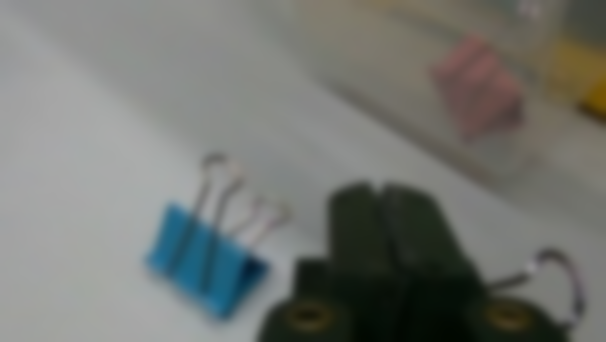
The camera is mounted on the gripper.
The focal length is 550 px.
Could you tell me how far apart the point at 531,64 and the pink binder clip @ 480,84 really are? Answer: 0.8 inches
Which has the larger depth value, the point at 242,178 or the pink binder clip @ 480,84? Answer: the point at 242,178
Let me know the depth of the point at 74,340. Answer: 8.0 inches
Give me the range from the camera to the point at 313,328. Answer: 2.7 inches
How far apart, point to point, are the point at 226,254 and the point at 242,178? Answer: 2.2 inches
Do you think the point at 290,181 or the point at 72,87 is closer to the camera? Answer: the point at 290,181
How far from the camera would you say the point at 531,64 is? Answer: 6.3 inches
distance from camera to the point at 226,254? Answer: 7.7 inches
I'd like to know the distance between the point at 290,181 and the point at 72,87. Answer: 5.4 inches
